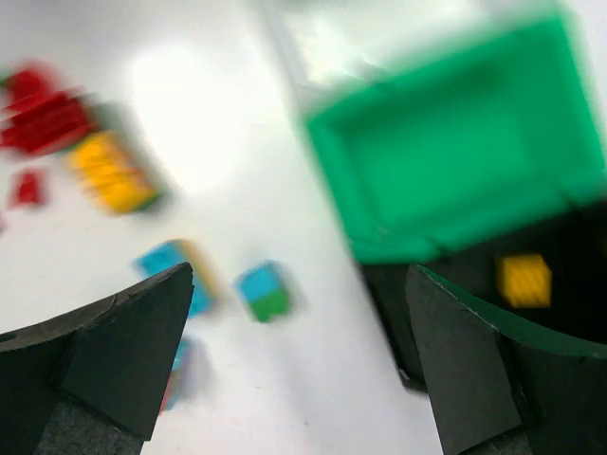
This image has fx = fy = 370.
Prompt: Set the gripper width for the yellow brick: how wide is it?
Response: Around 45 millimetres across.

Prompt: I need the actual distance from the yellow brick at (x=525, y=281) to the black bin at (x=465, y=261), not the on-screen one.
Response: 51 millimetres or so.

